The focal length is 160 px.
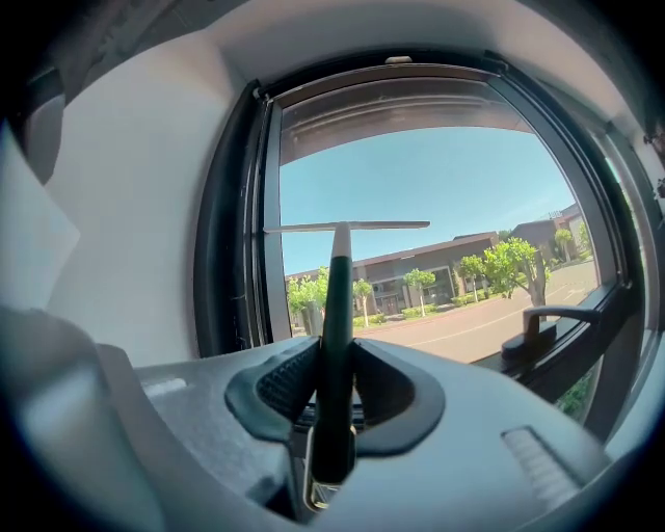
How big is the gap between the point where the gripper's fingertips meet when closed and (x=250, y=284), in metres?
0.128

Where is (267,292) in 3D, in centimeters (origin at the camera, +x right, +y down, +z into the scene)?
(-9.2, 3.7, 20.1)

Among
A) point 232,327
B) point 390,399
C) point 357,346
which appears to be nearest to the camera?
point 390,399

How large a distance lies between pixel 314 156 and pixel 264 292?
1.133 feet

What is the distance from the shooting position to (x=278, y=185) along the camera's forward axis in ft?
0.936

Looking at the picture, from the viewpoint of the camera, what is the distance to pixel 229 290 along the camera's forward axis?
176 mm

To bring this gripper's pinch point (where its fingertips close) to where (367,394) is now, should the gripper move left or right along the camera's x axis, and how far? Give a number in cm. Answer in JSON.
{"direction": "right", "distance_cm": 2.7}

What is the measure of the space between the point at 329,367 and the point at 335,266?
7.3 centimetres

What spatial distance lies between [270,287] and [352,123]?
0.451 m

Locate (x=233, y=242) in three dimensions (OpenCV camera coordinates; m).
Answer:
(-0.137, -0.030, 0.188)

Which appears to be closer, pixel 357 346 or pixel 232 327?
pixel 357 346

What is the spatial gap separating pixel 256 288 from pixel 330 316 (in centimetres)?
12.7

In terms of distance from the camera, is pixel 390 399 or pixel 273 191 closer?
pixel 390 399

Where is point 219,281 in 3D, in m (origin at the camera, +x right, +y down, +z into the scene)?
(-0.147, 0.020, 0.173)

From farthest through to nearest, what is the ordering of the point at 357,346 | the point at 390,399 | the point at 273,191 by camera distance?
the point at 273,191 → the point at 357,346 → the point at 390,399

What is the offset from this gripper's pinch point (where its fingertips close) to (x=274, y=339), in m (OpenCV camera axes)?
(-0.075, 0.047, 0.086)

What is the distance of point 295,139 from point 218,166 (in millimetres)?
264

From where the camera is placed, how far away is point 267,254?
21.8 cm

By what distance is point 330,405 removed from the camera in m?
0.076

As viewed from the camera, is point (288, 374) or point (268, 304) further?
point (268, 304)

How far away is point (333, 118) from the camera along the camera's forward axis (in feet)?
1.146

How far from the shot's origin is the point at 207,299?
15.9cm

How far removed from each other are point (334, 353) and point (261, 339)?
125 millimetres

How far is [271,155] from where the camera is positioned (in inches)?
10.64

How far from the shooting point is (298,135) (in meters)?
0.365

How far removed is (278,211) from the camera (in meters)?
0.271

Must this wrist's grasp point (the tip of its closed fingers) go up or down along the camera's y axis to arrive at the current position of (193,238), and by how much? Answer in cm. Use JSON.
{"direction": "up", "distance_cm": 9.1}
